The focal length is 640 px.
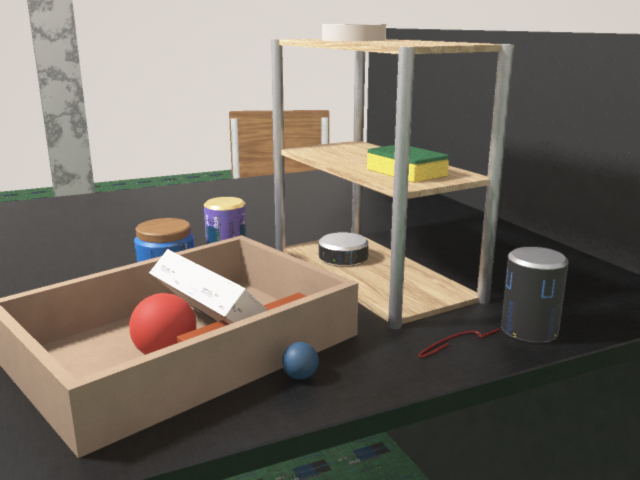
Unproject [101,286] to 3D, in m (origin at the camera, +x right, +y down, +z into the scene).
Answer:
(-0.293, 0.062, 0.858)

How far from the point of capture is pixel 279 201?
111.9cm

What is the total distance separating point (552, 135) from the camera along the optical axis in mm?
1189

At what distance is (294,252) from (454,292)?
0.998 ft

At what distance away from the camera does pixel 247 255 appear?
3.247ft

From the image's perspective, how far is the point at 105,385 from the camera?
0.61 meters

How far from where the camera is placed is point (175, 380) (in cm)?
67.0

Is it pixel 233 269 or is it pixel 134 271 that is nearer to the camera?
pixel 134 271

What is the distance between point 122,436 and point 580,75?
937 millimetres

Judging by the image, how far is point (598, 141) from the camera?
1.09m

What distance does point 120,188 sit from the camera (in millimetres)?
4842

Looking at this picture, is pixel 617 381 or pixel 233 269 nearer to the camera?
pixel 233 269

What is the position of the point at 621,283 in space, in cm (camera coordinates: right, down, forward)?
(48.2, 7.0, 102.1)

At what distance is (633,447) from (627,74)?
0.64 meters

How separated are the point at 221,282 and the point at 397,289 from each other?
23.6cm

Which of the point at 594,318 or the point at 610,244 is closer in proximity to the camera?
the point at 594,318

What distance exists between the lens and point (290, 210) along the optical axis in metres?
1.41
